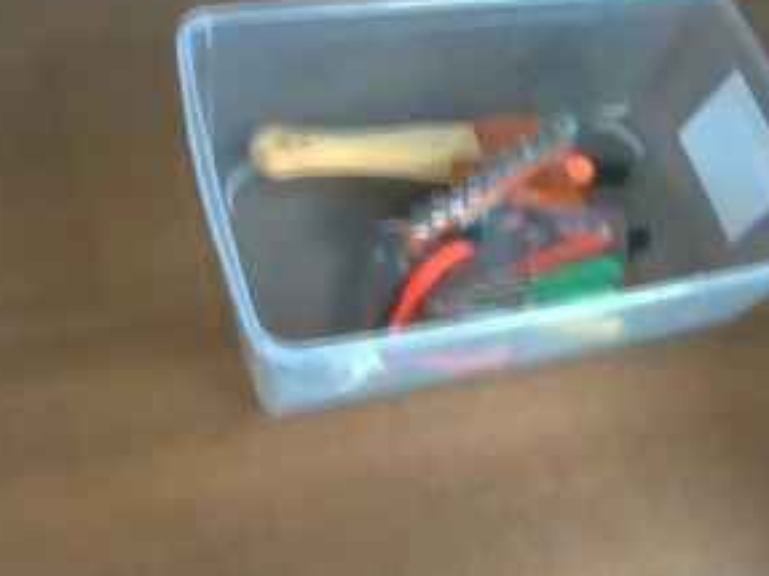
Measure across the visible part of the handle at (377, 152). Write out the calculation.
Actual size ≈ 12.9 cm
Opposite edges: (250, 152), (480, 152)
Size in the image = 480 − 250 = 230 px
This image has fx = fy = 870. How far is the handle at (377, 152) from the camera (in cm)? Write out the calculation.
Depth = focal length × actual size ÷ size in the image = 870 × 12.9 ÷ 230 = 48.8 cm
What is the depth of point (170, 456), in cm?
42.2
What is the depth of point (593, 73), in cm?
53.3
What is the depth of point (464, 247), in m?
0.451
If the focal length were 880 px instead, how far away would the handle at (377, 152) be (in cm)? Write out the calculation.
Depth = focal length × actual size ÷ size in the image = 880 × 12.9 ÷ 230 = 49.4 cm
